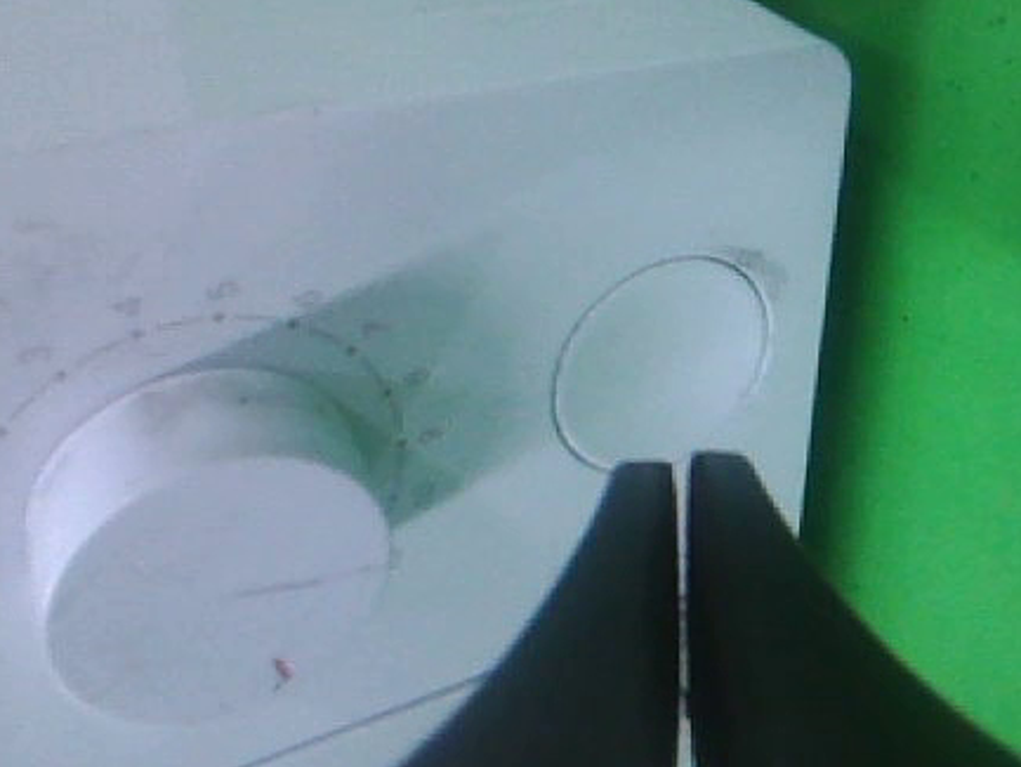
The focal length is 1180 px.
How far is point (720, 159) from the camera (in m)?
0.152
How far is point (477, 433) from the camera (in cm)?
15.4
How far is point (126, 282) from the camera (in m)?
0.126
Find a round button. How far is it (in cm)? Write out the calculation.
Position in the image: (663, 359)
Endpoints: (581, 457), (741, 271)
Size in pixels = sqrt((741 - 581)**2 + (457 - 271)**2) = 245 px
Actual size ~ 3.4 cm
Distance from the camera = focal length * actual size / size in pixels = 1180 * 3.4 / 245 = 16.4 cm
